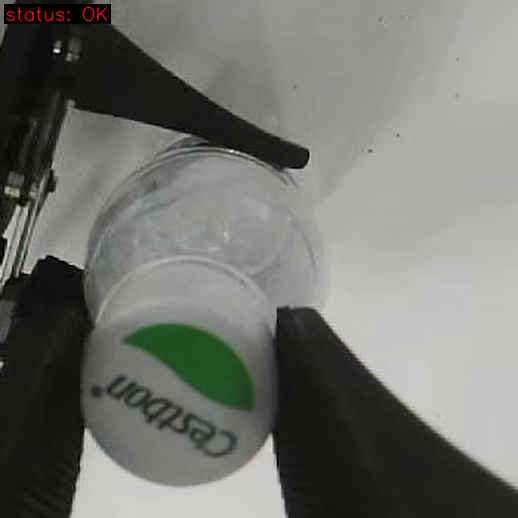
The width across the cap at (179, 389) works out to 0.029 metres.
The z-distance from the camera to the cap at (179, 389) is 0.109 metres.
